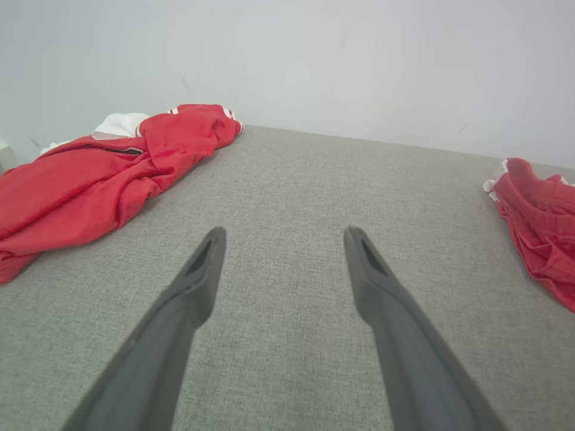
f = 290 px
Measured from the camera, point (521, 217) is 257 mm away.
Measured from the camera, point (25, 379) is 151 mm away.
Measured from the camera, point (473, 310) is 198 mm away.
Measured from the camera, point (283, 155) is 368 mm away.
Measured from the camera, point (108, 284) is 199 mm away.
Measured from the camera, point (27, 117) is 698 mm away.
